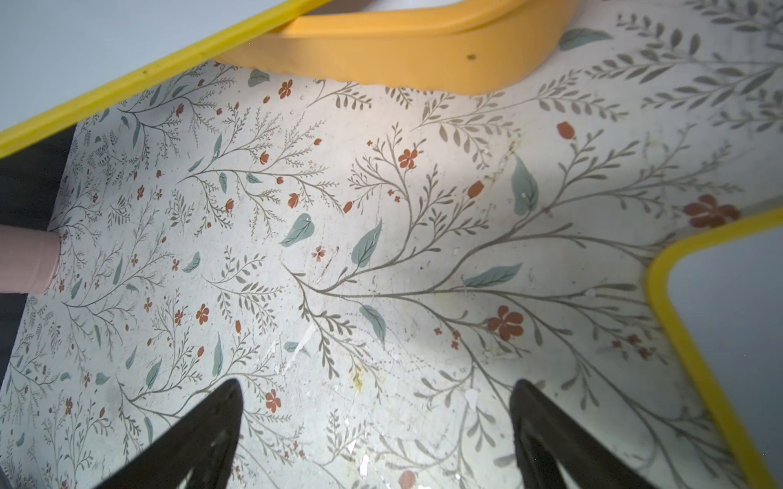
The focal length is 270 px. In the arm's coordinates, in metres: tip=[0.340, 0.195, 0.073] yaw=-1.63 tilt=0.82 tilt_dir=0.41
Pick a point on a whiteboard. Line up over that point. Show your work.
Whiteboard: pixel (71, 45)
Where the gripper would land: (431, 367)
Gap right in the image ~ -0.183 m
Gap up in the image ~ 0.174 m
Image right, in the arm's axes = (cos(yaw), sin(yaw)) = (cos(-1.63), sin(-1.63)) = (-0.059, -0.998)
Image up, in the arm's axes = (-sin(yaw), cos(yaw)) = (0.998, -0.059)
Move = gap right * image right + gap up * image up = -0.183 * (-0.059, -0.998) + 0.174 * (0.998, -0.059) = (0.184, 0.172) m
Goal = tip + move = (0.340, 0.195) + (0.184, 0.172) = (0.524, 0.367) m
Length of the move = sqrt(0.184**2 + 0.172**2) = 0.252 m
Lined up before moving (within 0.02 m)? 0.252 >= 0.02, so no
